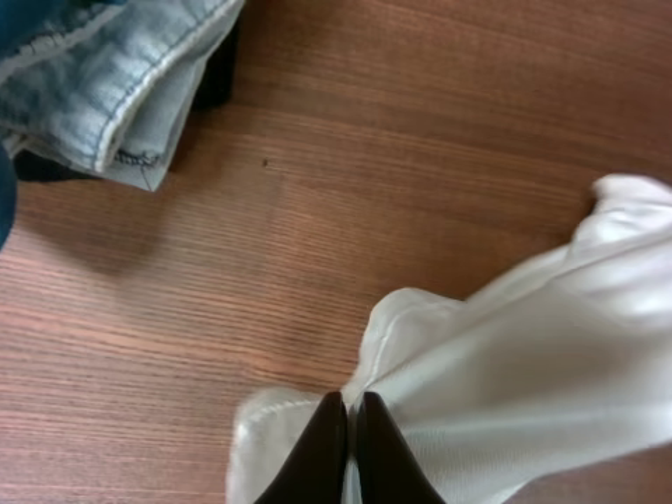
Q1. Out of the spot at pixel x=475, y=200 and the spot at pixel x=161, y=63, which one is the farther away?
A1. The spot at pixel x=475, y=200.

Q2. From this vantage point, how far off is the spot at pixel x=231, y=102?
A2. 22.7 centimeters.

Q3. depth of the spot at pixel x=576, y=28
A3. 25.7 centimeters.

Q4. At what distance from the camera does the spot at pixel x=366, y=272 appear?
A4. 23.6 centimeters.

